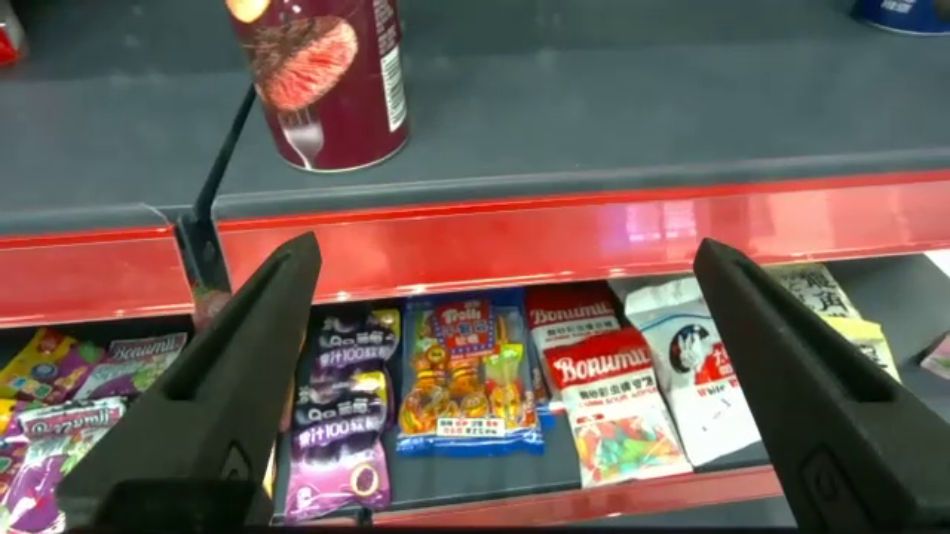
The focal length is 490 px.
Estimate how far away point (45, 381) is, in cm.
60.3
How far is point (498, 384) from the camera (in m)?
0.567
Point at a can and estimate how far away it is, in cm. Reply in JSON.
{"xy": [321, 43], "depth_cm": 18.5}
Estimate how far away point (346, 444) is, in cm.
53.7
